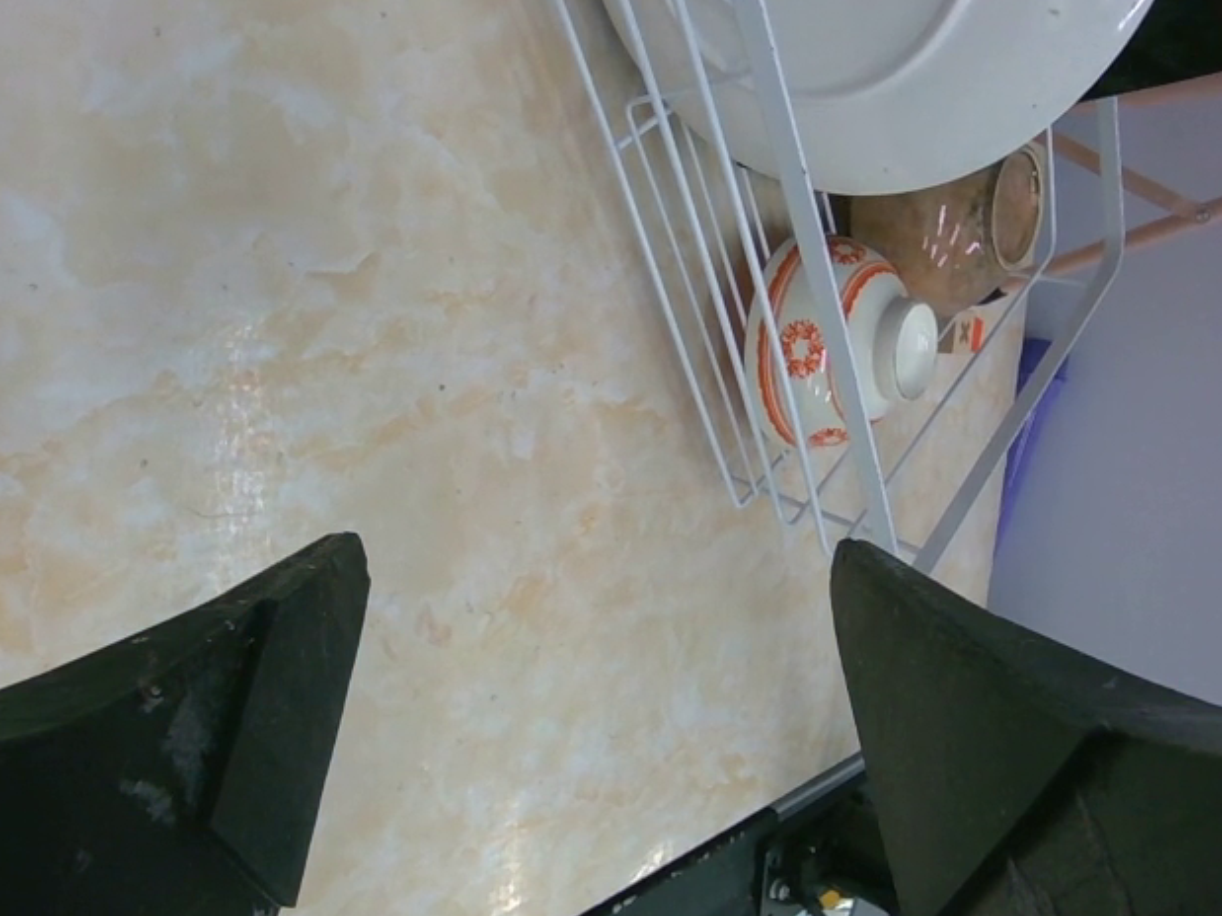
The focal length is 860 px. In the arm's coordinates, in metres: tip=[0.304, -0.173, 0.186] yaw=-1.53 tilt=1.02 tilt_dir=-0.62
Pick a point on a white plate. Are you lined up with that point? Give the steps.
White plate: pixel (936, 66)
Going straight down, the gripper lands at: (213, 461)
Gap right in the picture ~ 0.164 m
Gap up in the picture ~ 0.121 m
Picture right, in the arm's axes = (cos(yaw), sin(yaw)) = (cos(-1.53), sin(-1.53)) = (0.041, -0.999)
Picture up, in the arm's axes = (-sin(yaw), cos(yaw)) = (0.999, 0.041)
Move = gap right * picture right + gap up * picture up = 0.164 * (0.041, -0.999) + 0.121 * (0.999, 0.041) = (0.128, -0.159) m
Target = tip + move = (0.304, -0.173) + (0.128, -0.159) = (0.432, -0.332) m
Length of the move = sqrt(0.128**2 + (-0.159)**2) = 0.204 m
Lined up (within 0.02 m)? 0.204 >= 0.02, so no
